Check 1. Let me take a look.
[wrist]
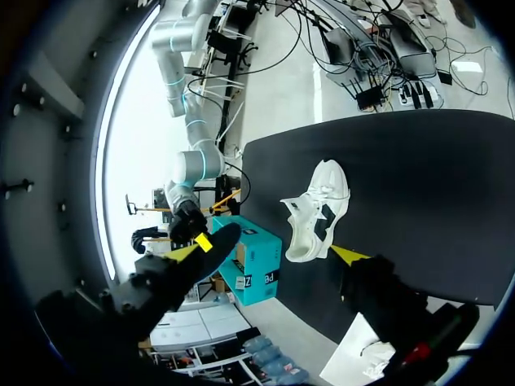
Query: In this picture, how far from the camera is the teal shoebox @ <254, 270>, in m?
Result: 0.579 metres
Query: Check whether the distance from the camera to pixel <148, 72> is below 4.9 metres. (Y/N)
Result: Y
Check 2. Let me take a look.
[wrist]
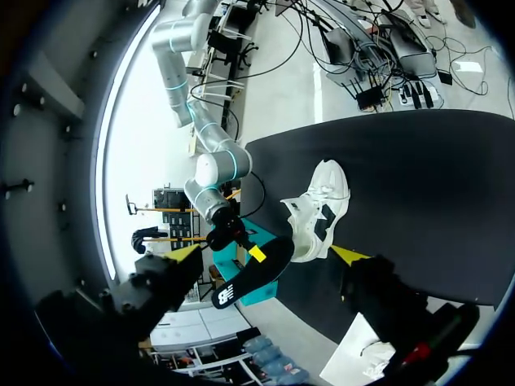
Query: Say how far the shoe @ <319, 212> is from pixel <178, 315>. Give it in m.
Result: 3.581 metres
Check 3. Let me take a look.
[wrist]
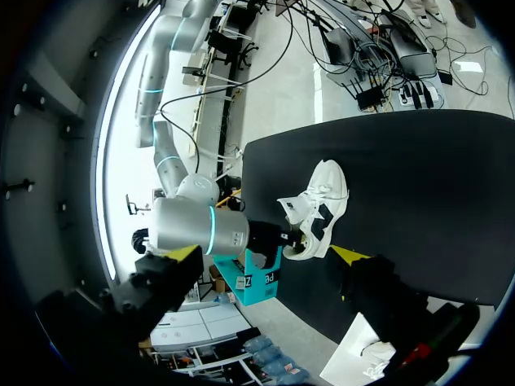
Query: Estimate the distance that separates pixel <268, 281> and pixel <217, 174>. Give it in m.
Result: 3.027 metres
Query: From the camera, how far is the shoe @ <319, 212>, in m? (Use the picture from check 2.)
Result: 0.390 metres
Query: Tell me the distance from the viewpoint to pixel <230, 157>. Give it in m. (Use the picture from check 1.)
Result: 3.127 metres
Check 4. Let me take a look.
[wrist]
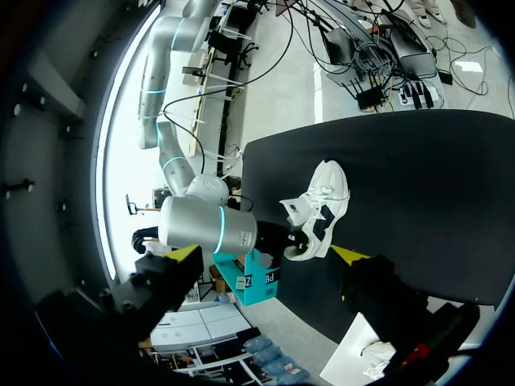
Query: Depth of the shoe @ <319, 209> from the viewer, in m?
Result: 0.403 metres
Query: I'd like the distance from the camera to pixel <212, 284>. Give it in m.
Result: 3.449 metres
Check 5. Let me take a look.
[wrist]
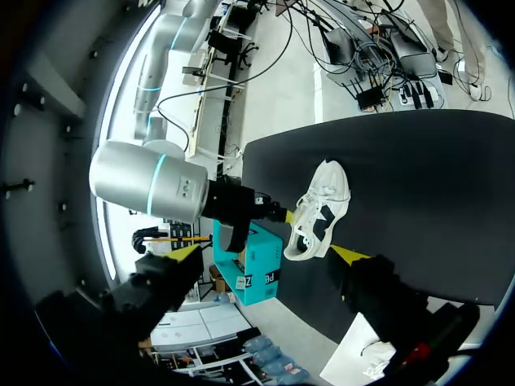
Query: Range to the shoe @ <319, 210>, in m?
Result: 0.406 metres
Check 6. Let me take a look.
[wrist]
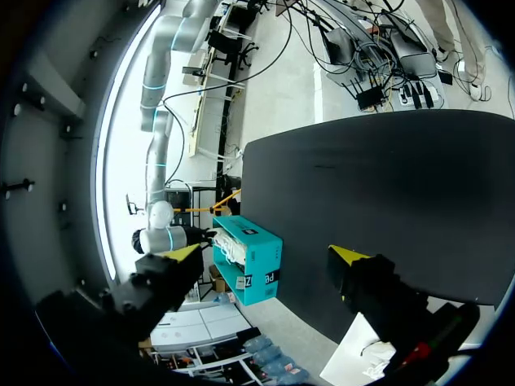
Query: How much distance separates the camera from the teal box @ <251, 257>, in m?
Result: 0.566 metres
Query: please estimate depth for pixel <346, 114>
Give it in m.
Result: 1.062 metres
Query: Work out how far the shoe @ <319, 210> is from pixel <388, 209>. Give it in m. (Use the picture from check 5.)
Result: 0.173 metres
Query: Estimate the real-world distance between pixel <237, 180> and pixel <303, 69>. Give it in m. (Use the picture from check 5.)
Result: 1.873 metres
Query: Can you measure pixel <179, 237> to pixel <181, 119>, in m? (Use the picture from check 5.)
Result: 2.199 metres
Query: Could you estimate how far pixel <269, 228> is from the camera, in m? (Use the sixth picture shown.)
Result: 0.711 metres
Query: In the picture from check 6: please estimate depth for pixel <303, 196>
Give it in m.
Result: 0.546 metres
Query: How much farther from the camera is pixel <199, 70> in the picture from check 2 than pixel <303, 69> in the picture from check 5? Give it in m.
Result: 0.932 metres
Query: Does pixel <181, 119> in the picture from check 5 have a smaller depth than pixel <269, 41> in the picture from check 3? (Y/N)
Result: N
